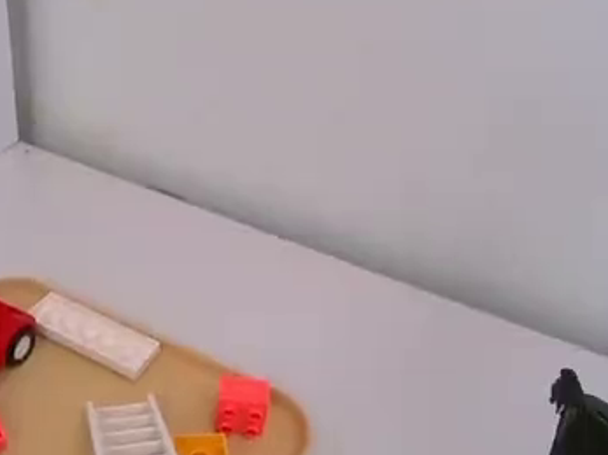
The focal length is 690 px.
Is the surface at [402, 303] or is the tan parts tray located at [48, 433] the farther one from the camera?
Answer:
Comparing the surface at [402, 303] with the tan parts tray located at [48, 433], the object at greater depth is the surface at [402, 303].
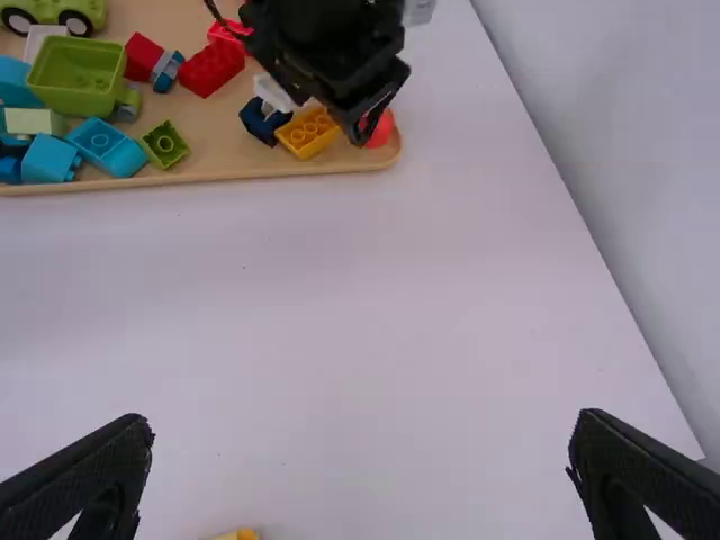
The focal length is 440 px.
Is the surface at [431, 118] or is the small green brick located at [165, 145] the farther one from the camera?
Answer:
Comparing the surface at [431, 118] with the small green brick located at [165, 145], the object at greater depth is the surface at [431, 118].
